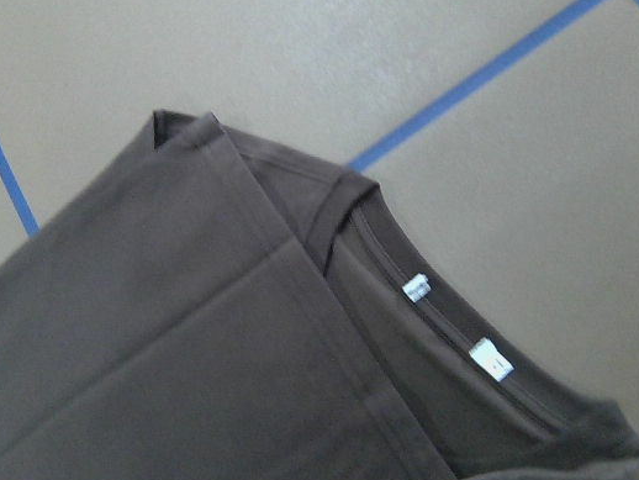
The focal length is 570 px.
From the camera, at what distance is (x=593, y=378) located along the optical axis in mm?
295

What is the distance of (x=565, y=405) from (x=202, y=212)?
237 mm

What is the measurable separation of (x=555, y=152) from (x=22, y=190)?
1.172 ft

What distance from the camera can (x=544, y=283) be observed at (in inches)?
12.27

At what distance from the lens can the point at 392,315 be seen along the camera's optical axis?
0.325 m

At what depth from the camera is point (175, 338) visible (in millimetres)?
352

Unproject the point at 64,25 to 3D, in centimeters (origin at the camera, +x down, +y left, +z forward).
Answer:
(-16.5, 19.6, 43.5)

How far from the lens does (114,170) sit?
392mm

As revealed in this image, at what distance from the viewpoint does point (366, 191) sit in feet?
1.121

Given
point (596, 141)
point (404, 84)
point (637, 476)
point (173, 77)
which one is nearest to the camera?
point (637, 476)

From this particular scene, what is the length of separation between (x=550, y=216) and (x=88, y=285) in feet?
0.953

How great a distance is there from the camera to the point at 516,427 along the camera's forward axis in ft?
0.975

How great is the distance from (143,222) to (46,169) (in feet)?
0.310

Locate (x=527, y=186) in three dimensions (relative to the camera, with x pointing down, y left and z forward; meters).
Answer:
(-0.029, -0.116, 0.326)

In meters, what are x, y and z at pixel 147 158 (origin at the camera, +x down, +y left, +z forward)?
(-0.056, 0.118, 0.387)

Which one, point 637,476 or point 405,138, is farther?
point 405,138

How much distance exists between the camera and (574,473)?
11.23 inches

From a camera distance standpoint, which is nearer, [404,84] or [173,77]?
[404,84]

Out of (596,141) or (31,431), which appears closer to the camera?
(596,141)

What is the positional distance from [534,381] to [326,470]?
0.398ft

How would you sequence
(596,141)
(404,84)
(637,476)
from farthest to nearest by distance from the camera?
(404,84) → (596,141) → (637,476)

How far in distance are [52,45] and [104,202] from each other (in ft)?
0.471

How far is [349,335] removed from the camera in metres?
0.327
